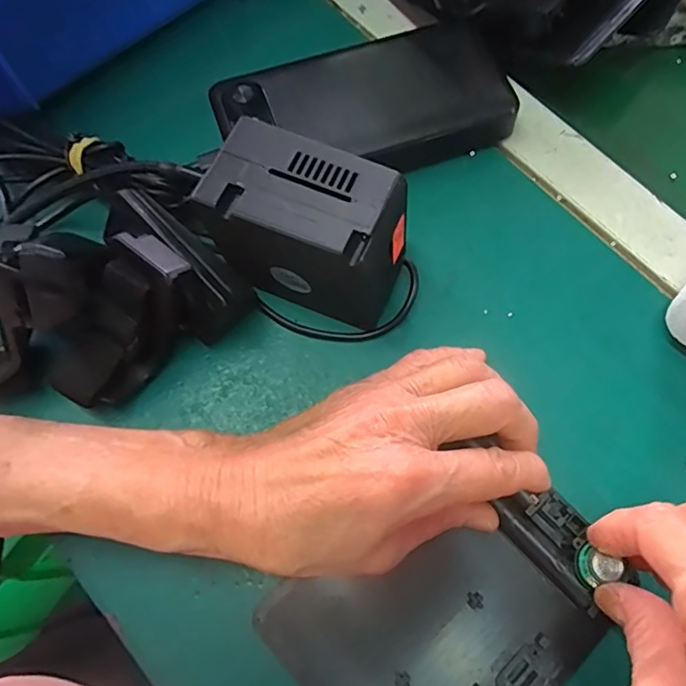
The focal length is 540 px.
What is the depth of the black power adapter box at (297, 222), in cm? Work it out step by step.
Edge pixels: (198, 181), (402, 261)
Real size ~ 9.9 cm
Apparent size = sqrt((402 - 198)**2 + (261 - 181)**2) = 219 px
Depth = focal length * real size / apparent size = 540 * 9.9 / 219 = 24.4 cm
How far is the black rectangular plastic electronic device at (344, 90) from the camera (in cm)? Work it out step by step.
Edge pixels: (222, 137), (497, 64)
Real size ~ 15.6 cm
Apparent size = sqrt((497 - 222)**2 + (137 - 64)**2) = 285 px
Depth = focal length * real size / apparent size = 540 * 15.6 / 285 = 29.6 cm
